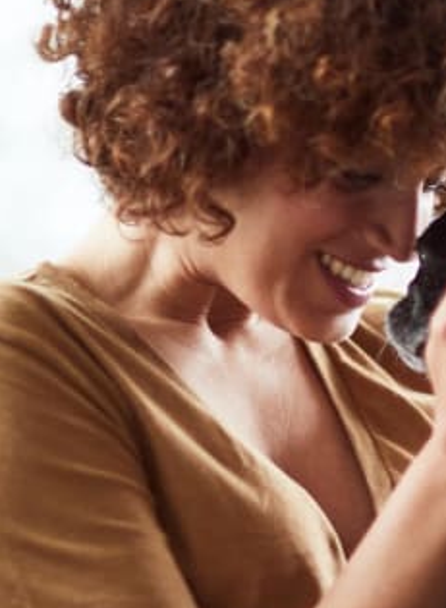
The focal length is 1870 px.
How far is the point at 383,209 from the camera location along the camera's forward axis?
133 centimetres

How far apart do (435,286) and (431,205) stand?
0.18m

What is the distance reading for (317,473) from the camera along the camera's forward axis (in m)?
1.46

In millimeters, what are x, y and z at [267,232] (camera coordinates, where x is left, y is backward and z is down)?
(-32, -1341, -51)

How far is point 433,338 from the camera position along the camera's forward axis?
1159mm

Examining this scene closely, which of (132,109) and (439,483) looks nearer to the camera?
(439,483)

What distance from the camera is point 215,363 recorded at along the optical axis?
1.45m

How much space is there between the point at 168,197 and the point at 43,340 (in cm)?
14

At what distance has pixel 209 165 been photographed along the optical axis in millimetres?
1330

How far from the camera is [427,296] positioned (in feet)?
4.11

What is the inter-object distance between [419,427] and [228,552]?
28cm

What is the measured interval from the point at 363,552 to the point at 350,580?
0.02 metres

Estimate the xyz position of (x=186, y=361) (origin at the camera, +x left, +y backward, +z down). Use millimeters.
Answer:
(28, -1420, 44)

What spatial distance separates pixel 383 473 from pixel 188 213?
0.90 feet

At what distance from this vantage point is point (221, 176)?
134 centimetres

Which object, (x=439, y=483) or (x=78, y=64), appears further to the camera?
(x=78, y=64)

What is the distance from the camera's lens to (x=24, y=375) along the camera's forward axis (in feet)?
4.13

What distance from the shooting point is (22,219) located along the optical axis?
3.14 m

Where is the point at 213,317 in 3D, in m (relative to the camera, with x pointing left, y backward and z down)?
(0.01, -1.49, 0.01)
